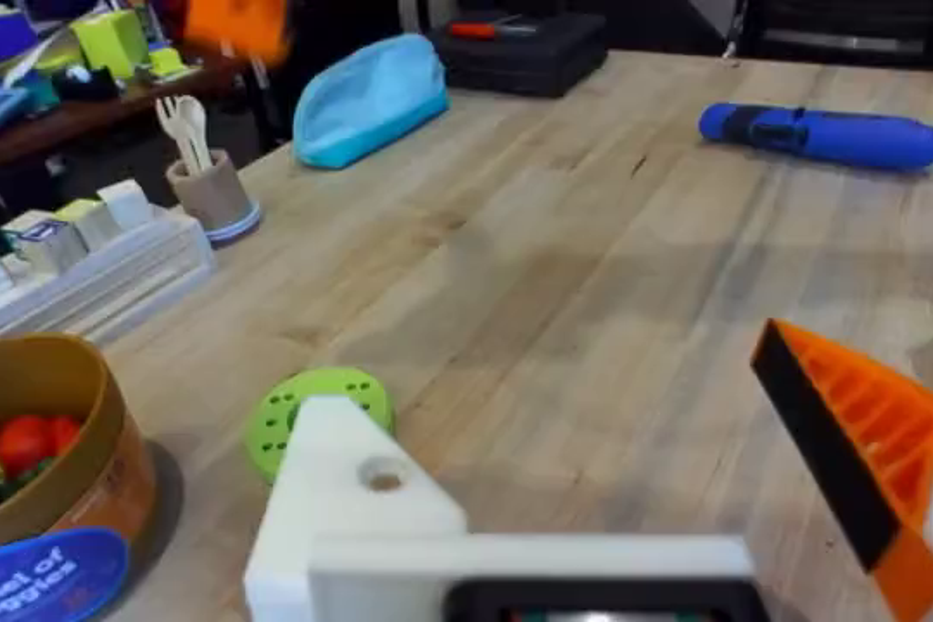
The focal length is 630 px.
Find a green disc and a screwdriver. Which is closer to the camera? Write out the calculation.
Green disc: at (334, 380), depth ≈ 40.5 cm
Screwdriver: at (878, 140), depth ≈ 54.7 cm
Compare the depths: 40.5 < 54.7
Closer to the camera: green disc
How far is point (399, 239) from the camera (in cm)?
57.2
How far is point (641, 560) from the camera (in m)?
0.08
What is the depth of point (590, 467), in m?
0.35
